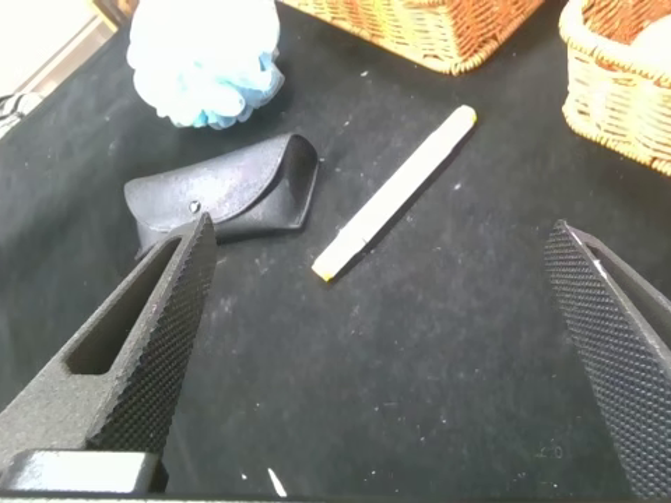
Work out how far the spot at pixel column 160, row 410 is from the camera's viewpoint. about 9.0 cm
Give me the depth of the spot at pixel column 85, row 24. about 223.5 cm
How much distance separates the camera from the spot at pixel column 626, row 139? about 24.5 cm
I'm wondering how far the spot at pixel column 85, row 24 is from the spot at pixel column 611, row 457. about 271.9 cm
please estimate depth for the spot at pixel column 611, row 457 about 19.1 cm
